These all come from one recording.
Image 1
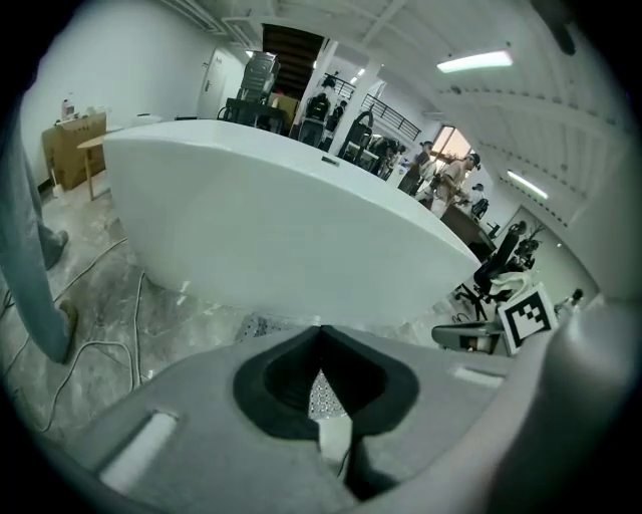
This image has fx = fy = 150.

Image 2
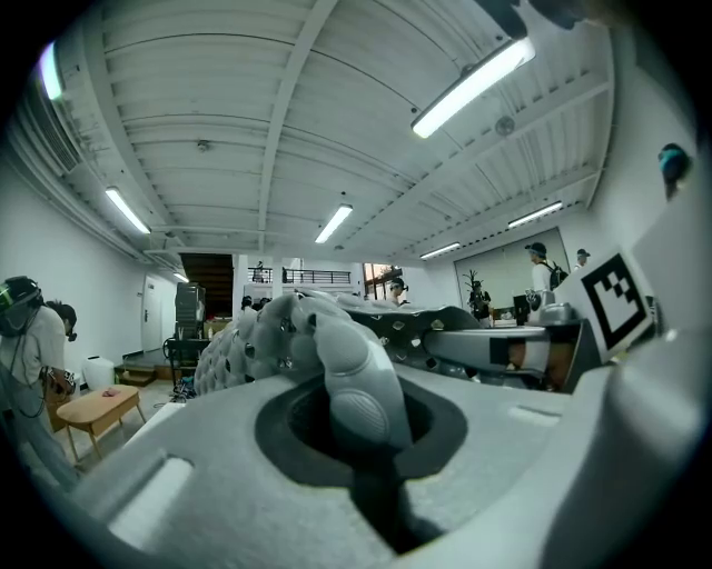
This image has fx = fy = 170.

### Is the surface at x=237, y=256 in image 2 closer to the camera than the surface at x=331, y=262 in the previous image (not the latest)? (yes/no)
No.

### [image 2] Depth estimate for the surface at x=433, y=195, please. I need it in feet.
7.6

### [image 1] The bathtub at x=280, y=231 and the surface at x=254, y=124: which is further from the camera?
surface at x=254, y=124

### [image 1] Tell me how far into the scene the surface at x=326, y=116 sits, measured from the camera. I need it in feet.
5.4

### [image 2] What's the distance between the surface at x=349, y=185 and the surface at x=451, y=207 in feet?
6.2

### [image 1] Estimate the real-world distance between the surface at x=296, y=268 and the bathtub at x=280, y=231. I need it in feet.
0.4

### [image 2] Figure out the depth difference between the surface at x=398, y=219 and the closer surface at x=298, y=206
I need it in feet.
2.2

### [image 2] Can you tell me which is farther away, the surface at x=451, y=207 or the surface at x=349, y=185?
surface at x=451, y=207

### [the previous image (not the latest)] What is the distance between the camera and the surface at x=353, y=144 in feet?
8.4

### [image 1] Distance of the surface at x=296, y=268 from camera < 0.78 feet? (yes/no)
No.

